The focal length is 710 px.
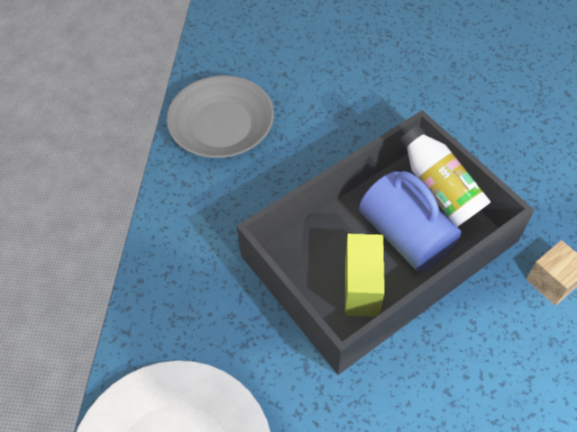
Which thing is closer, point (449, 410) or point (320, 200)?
point (449, 410)

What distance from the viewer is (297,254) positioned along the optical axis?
0.909m

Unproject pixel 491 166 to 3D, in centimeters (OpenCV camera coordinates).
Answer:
(28.2, -6.8, 98.1)

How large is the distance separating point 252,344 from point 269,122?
32.6 cm

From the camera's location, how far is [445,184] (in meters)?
0.837

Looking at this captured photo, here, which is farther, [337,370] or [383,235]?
[383,235]

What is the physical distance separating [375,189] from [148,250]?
30.3cm

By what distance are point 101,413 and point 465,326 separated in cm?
43.7

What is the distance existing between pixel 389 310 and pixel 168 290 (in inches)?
11.11

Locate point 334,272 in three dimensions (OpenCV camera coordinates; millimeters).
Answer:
(59, 71, 894)

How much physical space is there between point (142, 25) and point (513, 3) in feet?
5.131

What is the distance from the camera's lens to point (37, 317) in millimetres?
1843

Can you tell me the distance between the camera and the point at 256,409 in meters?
0.787

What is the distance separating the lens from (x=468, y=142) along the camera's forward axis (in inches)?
39.56

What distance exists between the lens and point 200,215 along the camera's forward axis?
94.7 cm

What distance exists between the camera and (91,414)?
788mm

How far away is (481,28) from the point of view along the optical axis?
1.128m

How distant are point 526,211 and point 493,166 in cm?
14.5

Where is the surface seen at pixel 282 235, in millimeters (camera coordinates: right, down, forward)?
(-8, 25, 924)

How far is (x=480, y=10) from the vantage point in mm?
1150

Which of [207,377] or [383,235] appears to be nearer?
[207,377]
